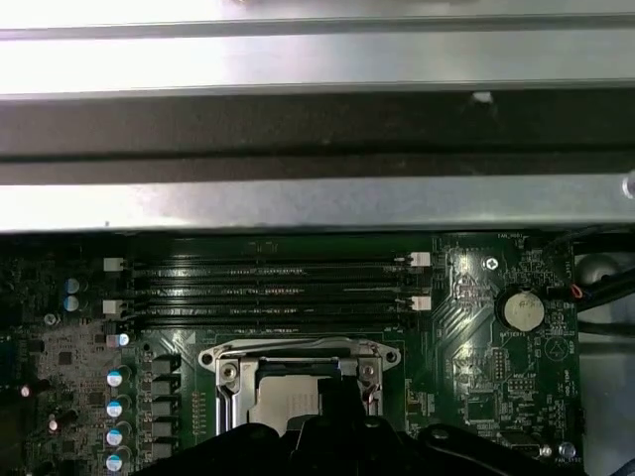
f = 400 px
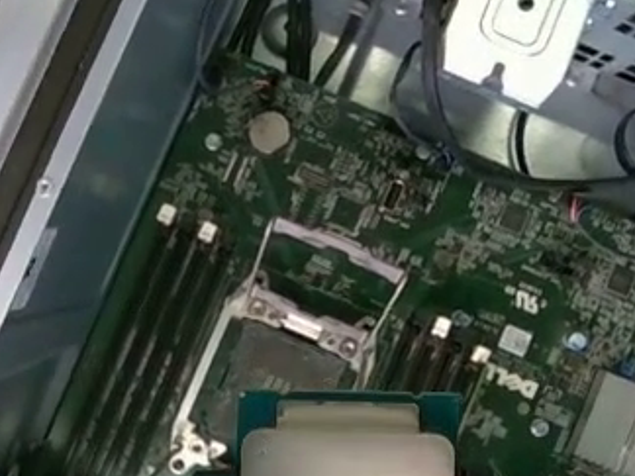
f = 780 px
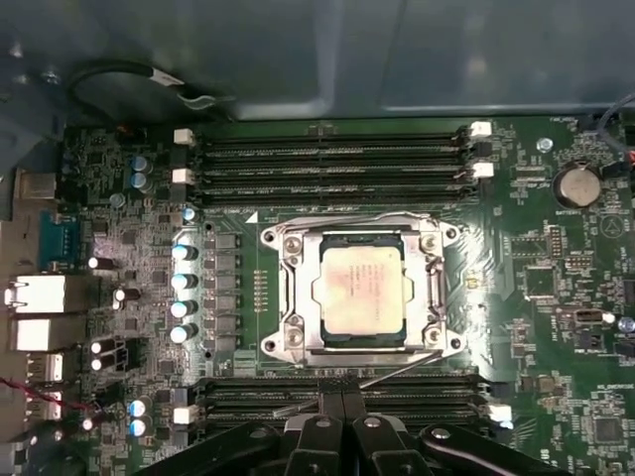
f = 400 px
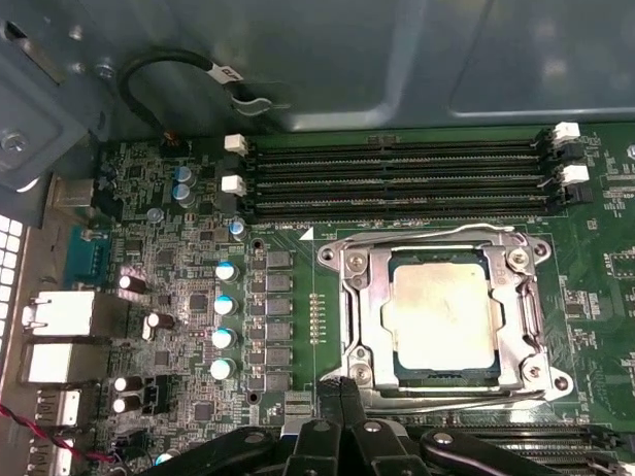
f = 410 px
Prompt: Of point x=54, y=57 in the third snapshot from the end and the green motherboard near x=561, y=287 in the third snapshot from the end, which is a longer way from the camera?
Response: the green motherboard near x=561, y=287 in the third snapshot from the end

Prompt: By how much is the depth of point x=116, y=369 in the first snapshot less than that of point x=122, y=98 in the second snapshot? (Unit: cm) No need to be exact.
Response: 8 cm

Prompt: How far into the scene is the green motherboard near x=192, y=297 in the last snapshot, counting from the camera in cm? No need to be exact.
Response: approximately 18 cm

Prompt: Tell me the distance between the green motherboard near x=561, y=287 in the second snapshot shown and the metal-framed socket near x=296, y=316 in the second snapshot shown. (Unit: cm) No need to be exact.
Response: approximately 13 cm

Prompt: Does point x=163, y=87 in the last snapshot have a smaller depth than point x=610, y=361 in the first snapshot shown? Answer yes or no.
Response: yes

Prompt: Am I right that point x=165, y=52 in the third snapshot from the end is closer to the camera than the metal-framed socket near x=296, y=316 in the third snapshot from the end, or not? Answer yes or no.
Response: yes

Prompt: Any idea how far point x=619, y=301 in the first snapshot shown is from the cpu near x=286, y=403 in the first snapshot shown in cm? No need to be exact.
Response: approximately 19 cm

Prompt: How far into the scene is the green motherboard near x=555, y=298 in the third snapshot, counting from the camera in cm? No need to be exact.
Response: approximately 20 cm

